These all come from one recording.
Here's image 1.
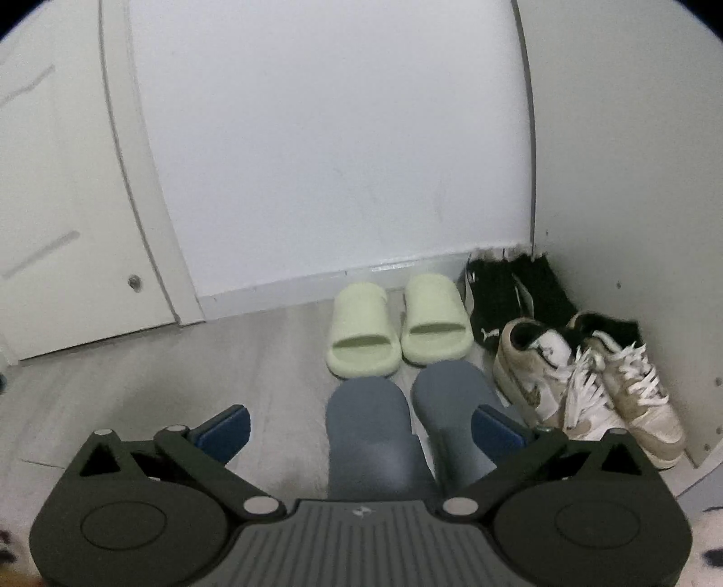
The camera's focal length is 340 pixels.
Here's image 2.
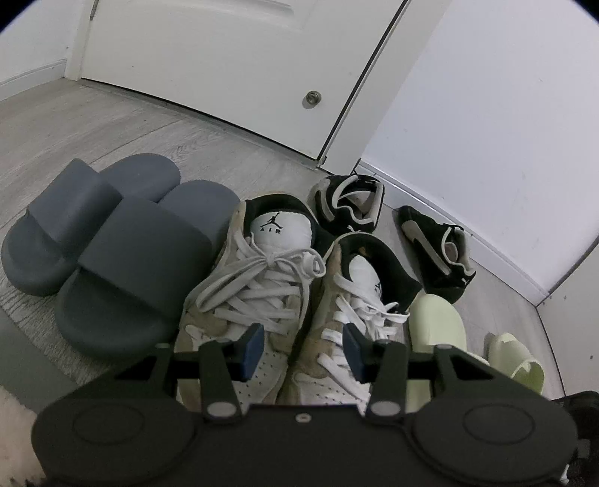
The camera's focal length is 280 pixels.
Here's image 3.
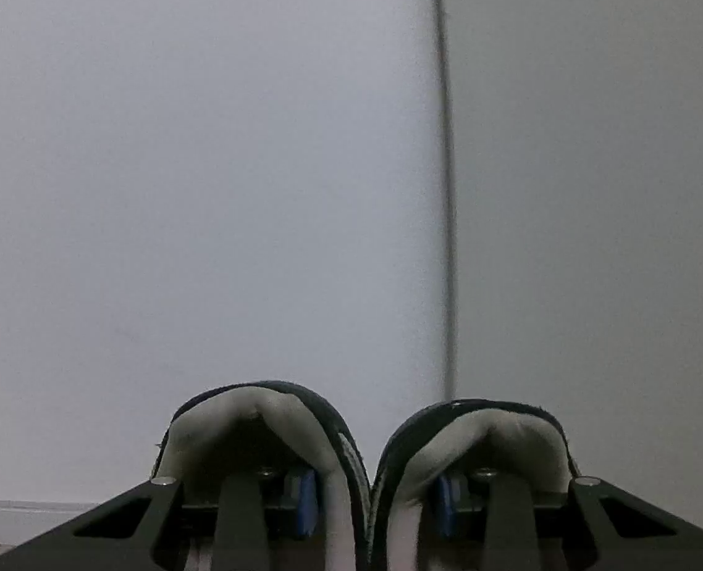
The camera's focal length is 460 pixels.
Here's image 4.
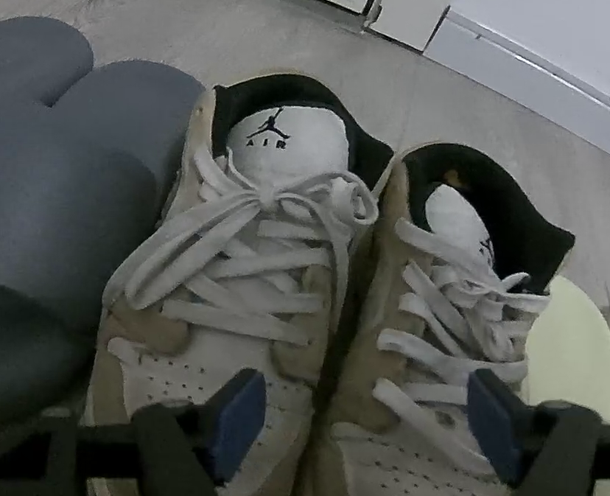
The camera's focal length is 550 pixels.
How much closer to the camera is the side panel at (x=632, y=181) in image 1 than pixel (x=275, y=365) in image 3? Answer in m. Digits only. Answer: 0.20
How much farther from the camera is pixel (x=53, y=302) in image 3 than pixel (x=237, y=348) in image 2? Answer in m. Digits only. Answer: 0.35
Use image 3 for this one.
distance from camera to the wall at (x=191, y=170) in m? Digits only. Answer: 0.51
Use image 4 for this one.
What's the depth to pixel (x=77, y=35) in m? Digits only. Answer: 0.36
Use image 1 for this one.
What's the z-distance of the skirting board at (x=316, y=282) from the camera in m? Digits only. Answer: 0.68
